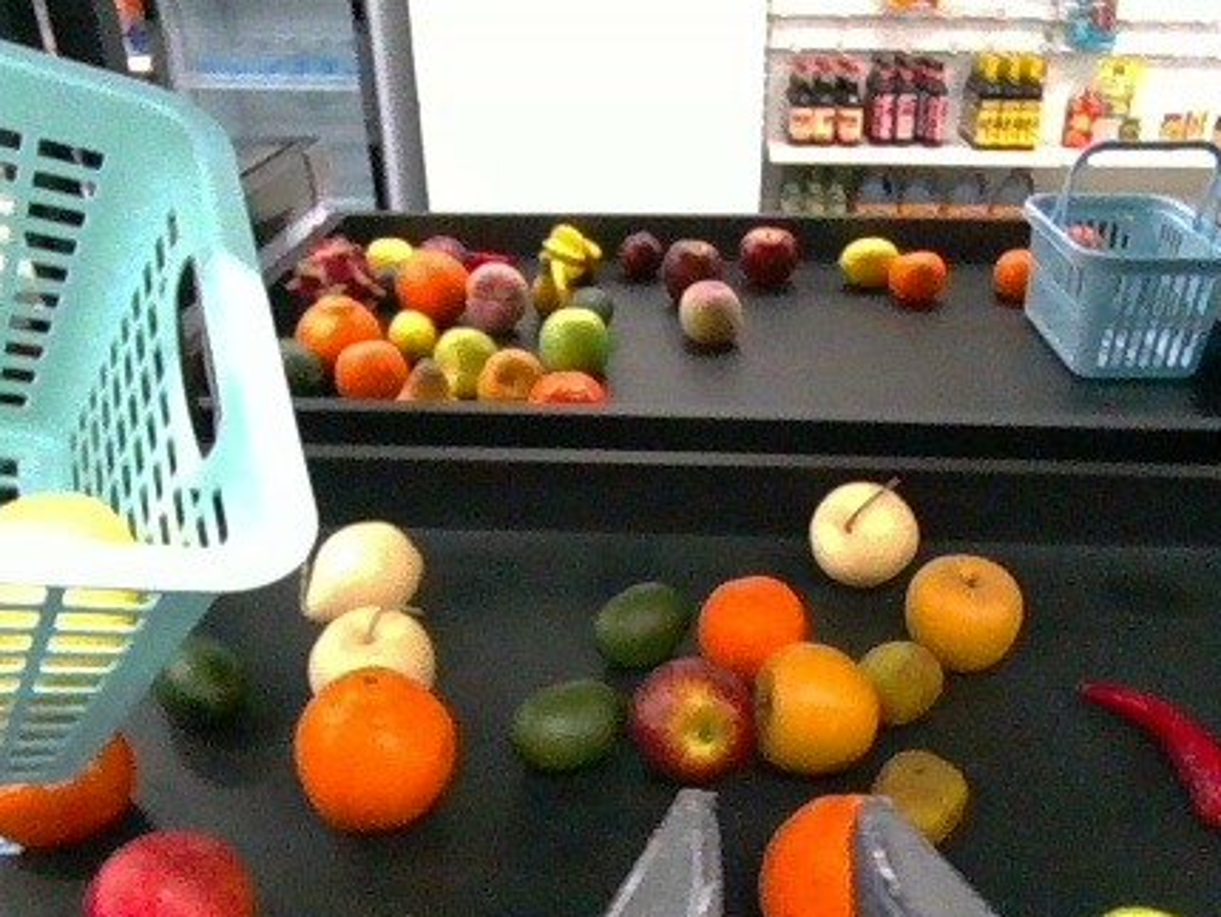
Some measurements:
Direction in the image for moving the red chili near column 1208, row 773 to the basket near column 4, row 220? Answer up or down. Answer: up
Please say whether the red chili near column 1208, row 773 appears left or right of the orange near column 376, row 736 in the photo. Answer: right
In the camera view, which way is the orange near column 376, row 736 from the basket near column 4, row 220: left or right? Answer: right
